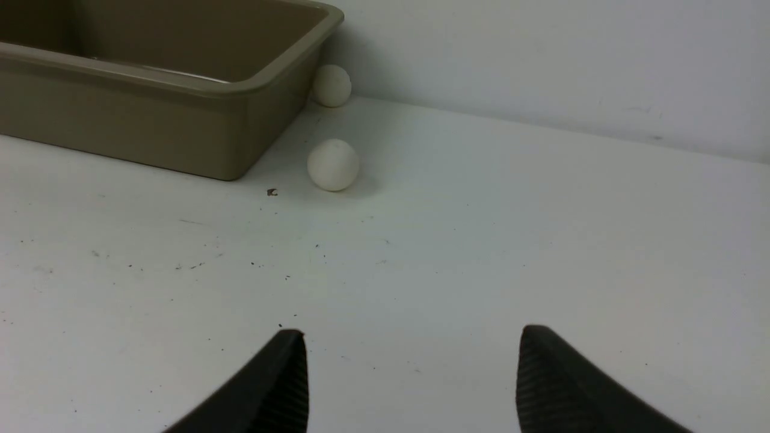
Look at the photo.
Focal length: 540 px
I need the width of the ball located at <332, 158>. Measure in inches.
1.5 inches
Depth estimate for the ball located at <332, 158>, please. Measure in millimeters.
410 millimeters
